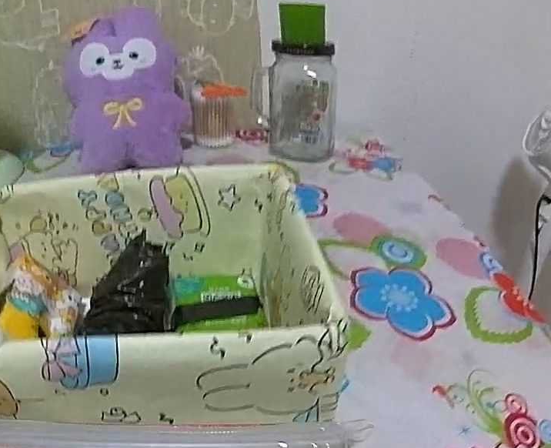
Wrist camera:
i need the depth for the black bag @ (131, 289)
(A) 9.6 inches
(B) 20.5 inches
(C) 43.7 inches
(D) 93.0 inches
A
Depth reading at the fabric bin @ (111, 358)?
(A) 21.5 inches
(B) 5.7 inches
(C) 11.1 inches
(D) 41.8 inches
B
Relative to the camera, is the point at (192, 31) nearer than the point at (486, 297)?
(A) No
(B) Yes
A
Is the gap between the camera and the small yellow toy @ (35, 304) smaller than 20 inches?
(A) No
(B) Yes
B
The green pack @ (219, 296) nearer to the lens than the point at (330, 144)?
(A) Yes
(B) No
A
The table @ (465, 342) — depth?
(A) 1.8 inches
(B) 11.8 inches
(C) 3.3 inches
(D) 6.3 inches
B
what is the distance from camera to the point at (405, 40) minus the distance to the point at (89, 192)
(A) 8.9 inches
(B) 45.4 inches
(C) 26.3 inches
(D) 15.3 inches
D
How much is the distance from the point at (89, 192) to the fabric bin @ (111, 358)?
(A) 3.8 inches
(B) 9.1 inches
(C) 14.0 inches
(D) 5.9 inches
D
